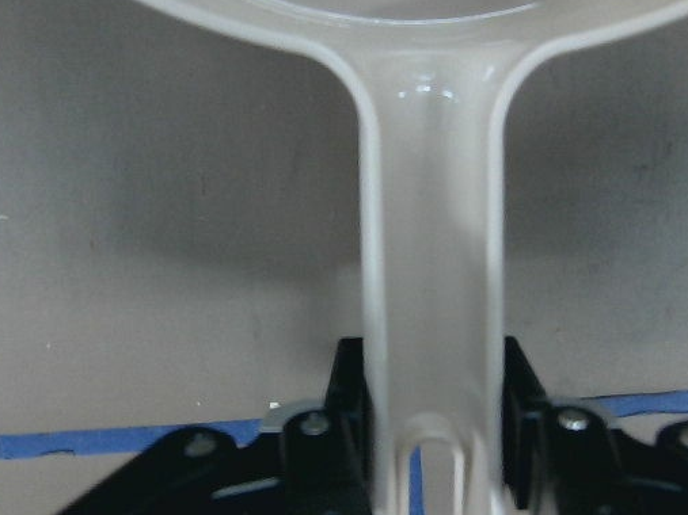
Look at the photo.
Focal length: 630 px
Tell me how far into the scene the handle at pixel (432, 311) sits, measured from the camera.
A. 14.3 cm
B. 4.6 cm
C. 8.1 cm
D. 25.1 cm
A
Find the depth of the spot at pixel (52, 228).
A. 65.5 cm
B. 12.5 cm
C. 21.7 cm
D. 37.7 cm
C
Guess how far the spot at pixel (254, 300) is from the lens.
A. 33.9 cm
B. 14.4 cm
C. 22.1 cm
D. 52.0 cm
C
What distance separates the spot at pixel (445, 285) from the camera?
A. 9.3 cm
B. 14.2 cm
B
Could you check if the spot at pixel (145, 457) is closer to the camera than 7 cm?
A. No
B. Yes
A
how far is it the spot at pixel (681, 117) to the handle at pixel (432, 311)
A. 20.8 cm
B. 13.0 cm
B
